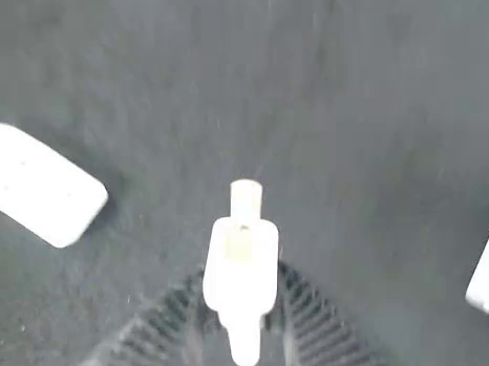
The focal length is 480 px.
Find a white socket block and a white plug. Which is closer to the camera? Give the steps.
White socket block: at (33, 184), depth ~ 18.6 cm
White plug: at (240, 241), depth ~ 11.0 cm
Compare the depths: 11.0 < 18.6
Closer: white plug
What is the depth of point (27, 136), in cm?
19.2
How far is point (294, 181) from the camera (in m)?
0.216
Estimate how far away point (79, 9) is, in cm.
19.8
